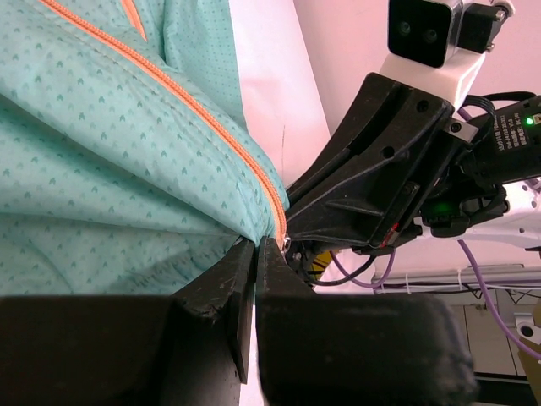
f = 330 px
Weighing point (487, 342) against point (95, 66) for camera distance, the nearer is point (95, 66).
Of point (334, 45) and point (68, 57), the one in front from the camera's view is point (68, 57).
The distance between the lens and point (484, 93) is 596 mm.
